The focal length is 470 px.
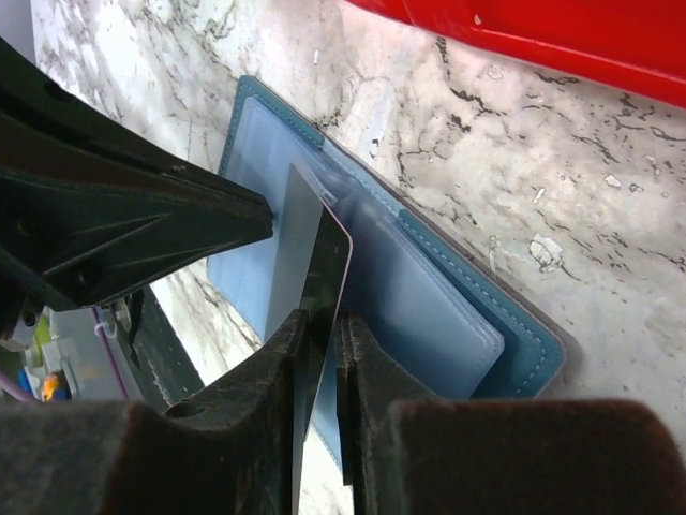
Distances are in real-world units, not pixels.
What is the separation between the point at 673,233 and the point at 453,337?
5.6 cm

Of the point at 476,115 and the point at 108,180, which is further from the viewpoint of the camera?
the point at 108,180

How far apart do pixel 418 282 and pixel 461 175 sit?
3.2cm

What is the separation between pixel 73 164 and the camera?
0.138 m

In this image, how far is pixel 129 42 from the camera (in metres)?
0.287

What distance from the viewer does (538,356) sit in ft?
0.357

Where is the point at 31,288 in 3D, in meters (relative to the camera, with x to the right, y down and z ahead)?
(-0.107, 0.010, 0.158)

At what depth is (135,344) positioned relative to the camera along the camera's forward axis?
15.78 inches

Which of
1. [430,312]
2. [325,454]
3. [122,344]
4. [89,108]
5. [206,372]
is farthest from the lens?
[122,344]

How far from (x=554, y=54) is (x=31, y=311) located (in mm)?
179

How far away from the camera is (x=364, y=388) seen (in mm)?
83

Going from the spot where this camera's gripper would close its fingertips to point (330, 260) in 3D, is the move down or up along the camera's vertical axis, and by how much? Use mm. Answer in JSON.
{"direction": "up", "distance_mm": 19}

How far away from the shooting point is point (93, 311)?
19.56 inches

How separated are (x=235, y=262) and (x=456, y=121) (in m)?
0.123

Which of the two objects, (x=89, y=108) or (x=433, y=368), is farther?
(x=89, y=108)

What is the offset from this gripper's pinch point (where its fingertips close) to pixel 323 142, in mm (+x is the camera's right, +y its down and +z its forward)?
(-1, -59, 9)

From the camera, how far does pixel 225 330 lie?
25.5cm

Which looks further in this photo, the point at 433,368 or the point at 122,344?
the point at 122,344

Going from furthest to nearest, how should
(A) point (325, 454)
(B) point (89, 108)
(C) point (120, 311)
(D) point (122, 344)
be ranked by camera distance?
(D) point (122, 344)
(C) point (120, 311)
(A) point (325, 454)
(B) point (89, 108)

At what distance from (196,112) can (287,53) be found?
0.084 m

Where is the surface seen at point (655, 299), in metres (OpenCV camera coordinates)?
(0.062, 0.008, 0.091)

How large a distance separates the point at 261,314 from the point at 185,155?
10.8cm

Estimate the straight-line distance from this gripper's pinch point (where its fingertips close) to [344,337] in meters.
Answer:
0.033

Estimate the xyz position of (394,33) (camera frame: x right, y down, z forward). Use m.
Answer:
(0.014, -0.062, 0.129)

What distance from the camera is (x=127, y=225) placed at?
0.158 meters

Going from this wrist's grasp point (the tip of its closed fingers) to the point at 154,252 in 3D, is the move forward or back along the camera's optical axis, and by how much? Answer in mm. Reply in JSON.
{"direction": "forward", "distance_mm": 24}

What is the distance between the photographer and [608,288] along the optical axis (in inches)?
3.85
